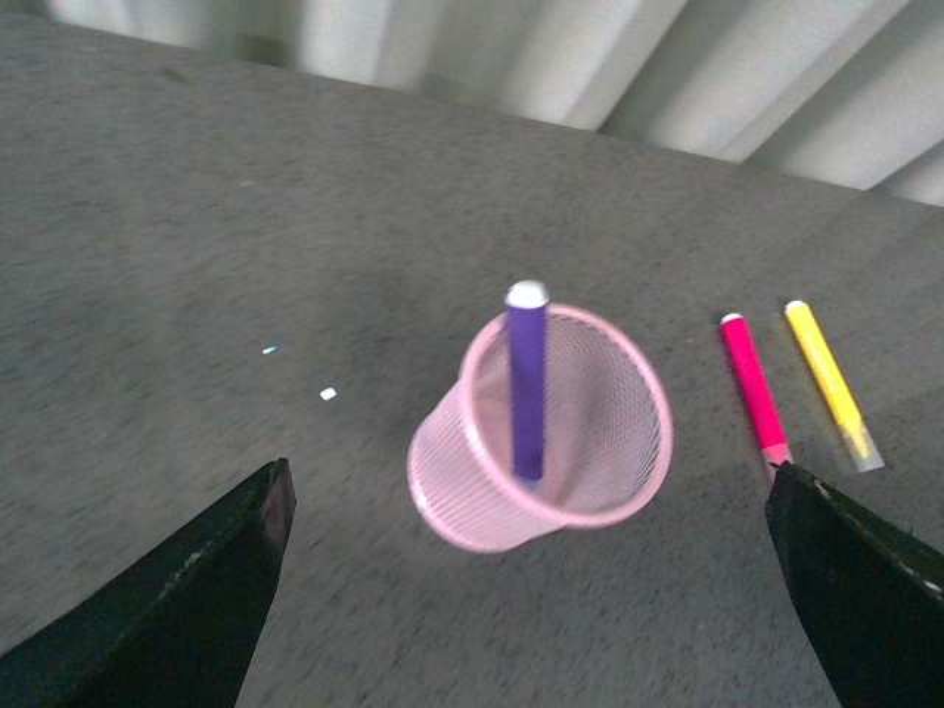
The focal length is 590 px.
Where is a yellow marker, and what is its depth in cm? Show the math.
Position in the image: (801, 317)
Edges: (793, 303), (872, 468)
Size in the image = √((872 - 793)² + (468 - 303)²) = 183 px
Actual size ≈ 13.0 cm
Distance = focal length · actual size / size in the image = 590 · 13.0 / 183 = 41.9 cm
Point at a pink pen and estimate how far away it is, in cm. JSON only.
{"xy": [735, 332], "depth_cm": 41.2}
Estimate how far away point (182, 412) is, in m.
0.267
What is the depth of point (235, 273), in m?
0.308
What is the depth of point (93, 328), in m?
0.270
